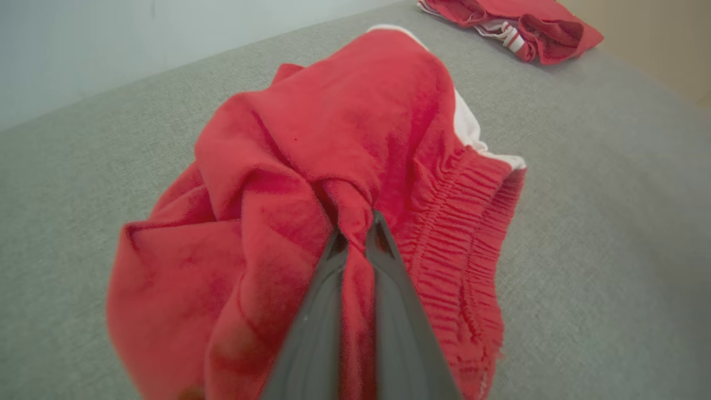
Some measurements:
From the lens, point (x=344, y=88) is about 11.7cm away.
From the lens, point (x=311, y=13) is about 44.4cm away.
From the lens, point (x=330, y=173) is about 9.7cm away.
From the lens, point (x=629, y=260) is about 16.7cm away.
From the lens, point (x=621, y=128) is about 24.1cm away.
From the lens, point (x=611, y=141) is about 22.7cm away.
